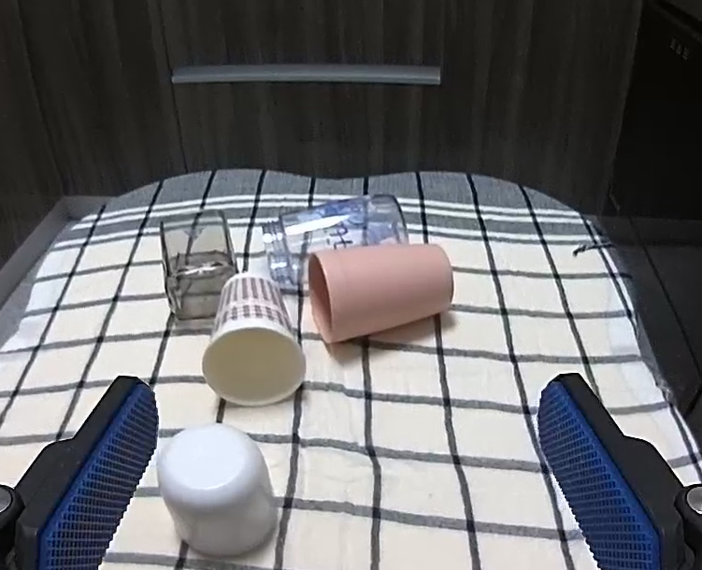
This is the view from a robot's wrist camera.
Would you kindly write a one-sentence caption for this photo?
Several cups and containers rest on a checked cloth in front of a robot gripper.
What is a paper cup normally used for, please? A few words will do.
Holding drinks
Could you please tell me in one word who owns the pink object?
Unknown
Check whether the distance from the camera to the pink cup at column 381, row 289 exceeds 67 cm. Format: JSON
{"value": false}
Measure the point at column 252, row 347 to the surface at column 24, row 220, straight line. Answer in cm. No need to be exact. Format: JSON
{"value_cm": 116}
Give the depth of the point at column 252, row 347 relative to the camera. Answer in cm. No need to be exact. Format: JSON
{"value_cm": 39}
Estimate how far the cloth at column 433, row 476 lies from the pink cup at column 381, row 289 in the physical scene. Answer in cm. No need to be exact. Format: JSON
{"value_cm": 15}
